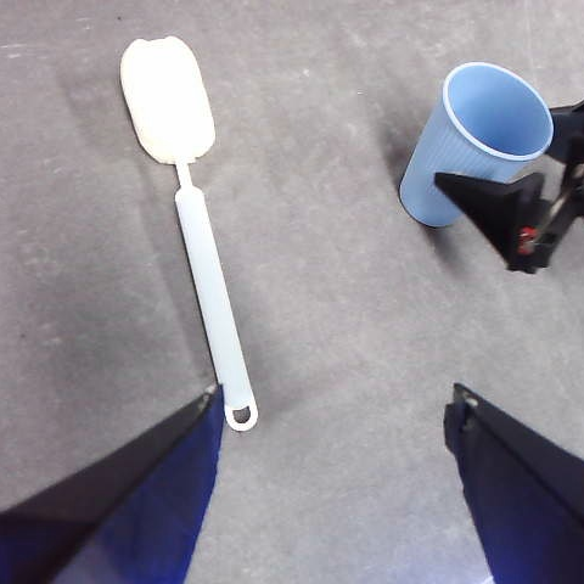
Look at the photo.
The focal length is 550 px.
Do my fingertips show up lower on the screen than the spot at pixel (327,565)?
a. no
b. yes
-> a
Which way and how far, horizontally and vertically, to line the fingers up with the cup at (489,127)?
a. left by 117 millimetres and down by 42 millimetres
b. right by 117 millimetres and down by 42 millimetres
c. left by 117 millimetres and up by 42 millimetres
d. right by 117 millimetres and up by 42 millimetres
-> d
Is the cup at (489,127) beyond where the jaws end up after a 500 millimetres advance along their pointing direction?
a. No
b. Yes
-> a
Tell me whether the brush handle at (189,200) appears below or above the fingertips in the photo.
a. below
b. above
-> b
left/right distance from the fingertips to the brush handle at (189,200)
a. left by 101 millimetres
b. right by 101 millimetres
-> a
